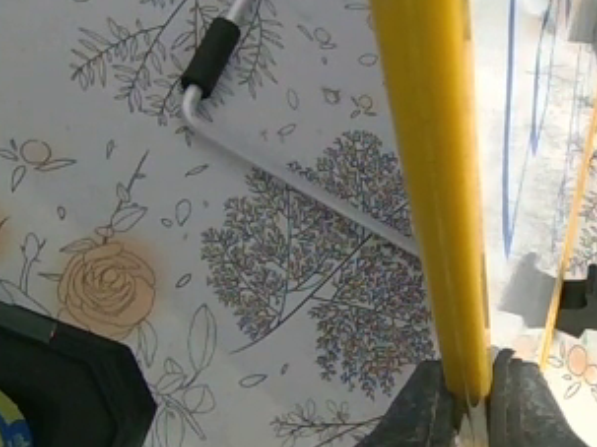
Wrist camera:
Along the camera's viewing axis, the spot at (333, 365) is 286 millimeters out.
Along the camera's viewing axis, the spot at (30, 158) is 267 millimeters out.
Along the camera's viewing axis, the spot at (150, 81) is 289 millimeters out.
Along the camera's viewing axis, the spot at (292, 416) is 276 millimeters out.
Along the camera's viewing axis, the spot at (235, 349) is 275 millimeters out.
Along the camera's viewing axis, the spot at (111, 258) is 267 millimeters out.
